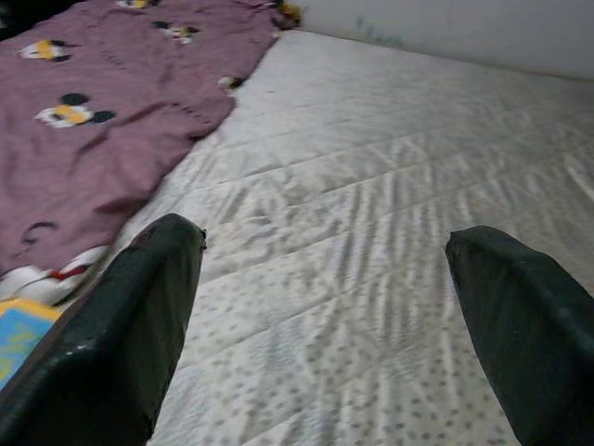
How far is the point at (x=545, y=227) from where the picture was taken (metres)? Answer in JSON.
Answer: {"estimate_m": 0.658}
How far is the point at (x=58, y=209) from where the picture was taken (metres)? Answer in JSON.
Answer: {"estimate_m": 0.533}
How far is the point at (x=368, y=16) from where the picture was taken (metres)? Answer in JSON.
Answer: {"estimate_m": 1.251}
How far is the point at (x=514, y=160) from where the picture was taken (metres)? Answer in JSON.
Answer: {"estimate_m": 0.815}
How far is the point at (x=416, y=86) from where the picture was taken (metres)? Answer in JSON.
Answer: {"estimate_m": 1.050}
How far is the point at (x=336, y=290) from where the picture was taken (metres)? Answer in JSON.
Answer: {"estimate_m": 0.507}
